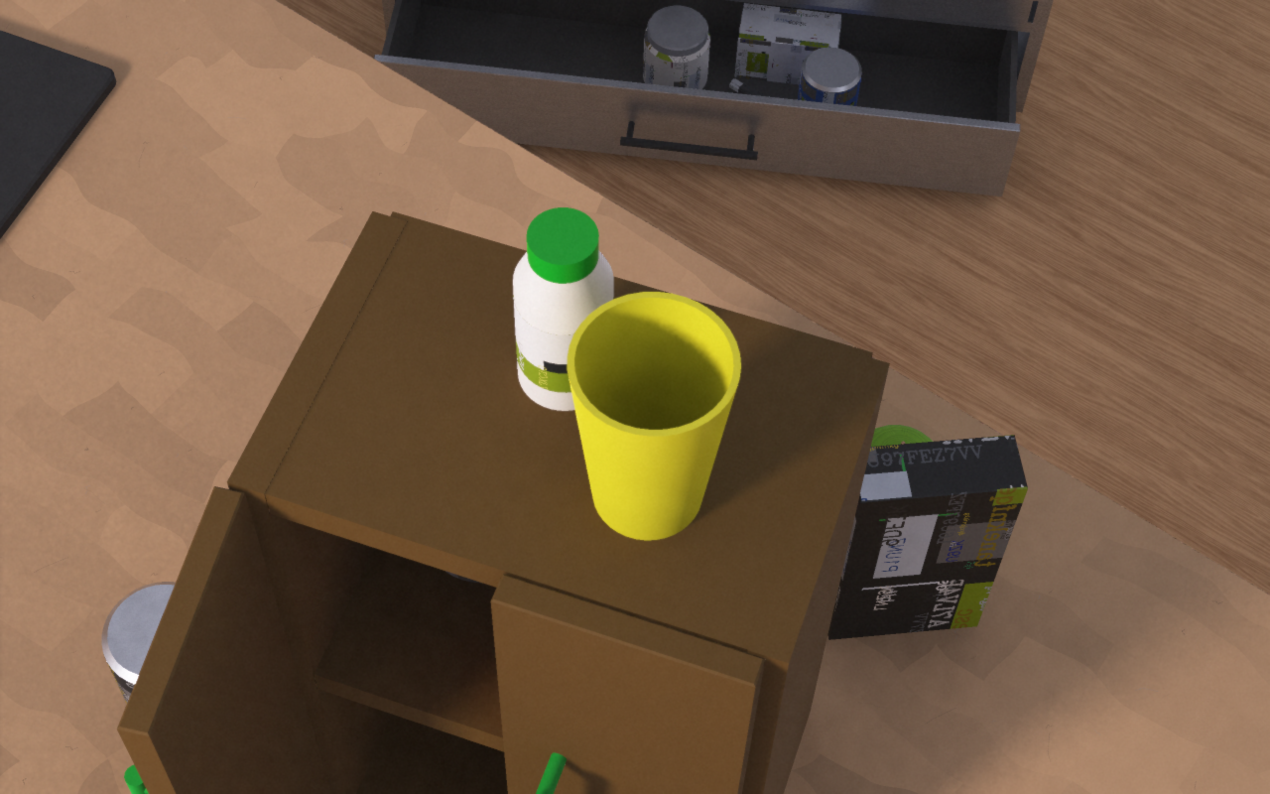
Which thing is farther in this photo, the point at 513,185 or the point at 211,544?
the point at 513,185

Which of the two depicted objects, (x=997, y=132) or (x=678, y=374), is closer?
(x=678, y=374)

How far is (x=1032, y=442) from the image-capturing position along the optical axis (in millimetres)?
2299

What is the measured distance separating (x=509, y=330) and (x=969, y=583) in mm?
423

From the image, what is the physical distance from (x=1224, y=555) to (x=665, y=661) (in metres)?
1.54

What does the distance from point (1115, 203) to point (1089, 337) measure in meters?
0.21

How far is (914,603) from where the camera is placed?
1.23 m

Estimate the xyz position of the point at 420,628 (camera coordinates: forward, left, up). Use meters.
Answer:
(1.037, 0.112, -0.121)

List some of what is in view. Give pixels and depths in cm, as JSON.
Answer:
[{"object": "bottle", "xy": [556, 300], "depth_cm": 82.9}]

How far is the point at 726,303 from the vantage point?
1.40 meters

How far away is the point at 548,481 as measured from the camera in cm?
87.3

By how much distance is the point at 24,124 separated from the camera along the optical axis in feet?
4.80

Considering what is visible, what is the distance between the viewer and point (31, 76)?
4.887 ft

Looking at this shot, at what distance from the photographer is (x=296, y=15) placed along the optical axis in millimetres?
1545

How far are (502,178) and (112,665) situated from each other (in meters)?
0.51

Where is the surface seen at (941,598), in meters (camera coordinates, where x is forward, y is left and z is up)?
(1.229, -0.189, -0.125)

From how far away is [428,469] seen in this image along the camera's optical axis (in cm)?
87.5
